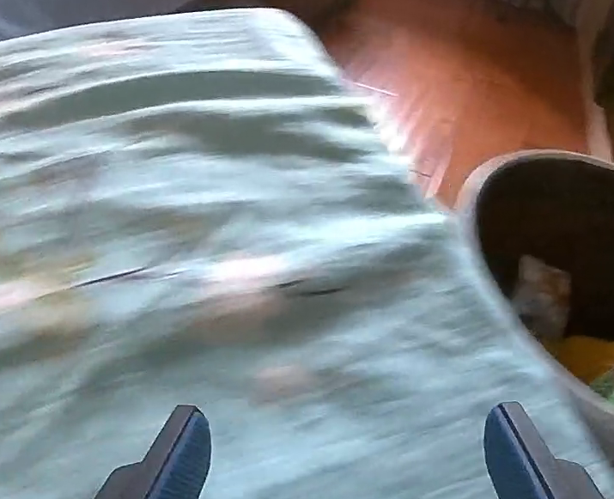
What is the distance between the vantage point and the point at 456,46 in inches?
62.62

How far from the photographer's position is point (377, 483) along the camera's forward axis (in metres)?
0.141

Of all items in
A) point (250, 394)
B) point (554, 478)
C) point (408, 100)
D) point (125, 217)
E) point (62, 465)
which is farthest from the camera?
point (408, 100)

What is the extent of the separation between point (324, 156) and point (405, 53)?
1388mm

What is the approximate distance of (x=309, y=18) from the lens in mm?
1409

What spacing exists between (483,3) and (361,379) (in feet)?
7.437

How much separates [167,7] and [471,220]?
696 millimetres

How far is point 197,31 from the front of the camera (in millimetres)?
331

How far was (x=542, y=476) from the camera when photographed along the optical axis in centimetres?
8.0

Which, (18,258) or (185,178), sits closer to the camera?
(18,258)

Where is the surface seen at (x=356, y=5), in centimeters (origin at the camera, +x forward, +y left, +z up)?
(173.0, -16.3, 86.5)

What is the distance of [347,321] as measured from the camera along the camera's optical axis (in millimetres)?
180

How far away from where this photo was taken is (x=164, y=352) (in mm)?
164

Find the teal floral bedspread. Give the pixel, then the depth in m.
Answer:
(134, 308), 0.173 m

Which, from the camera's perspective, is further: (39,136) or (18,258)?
(39,136)

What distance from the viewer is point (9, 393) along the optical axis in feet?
0.480

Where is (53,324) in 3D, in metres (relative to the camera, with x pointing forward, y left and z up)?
(0.166, 0.087, -0.024)

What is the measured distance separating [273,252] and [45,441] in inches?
4.12
